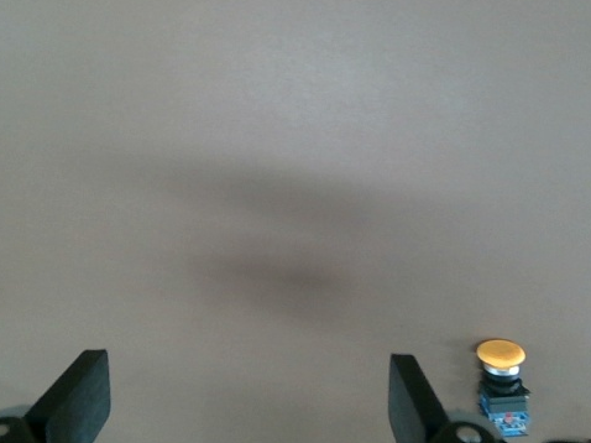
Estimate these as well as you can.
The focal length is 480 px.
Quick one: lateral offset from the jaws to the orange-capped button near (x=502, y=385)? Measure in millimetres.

Right: 205 millimetres.

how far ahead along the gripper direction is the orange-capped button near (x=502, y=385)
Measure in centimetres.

24.0 centimetres.

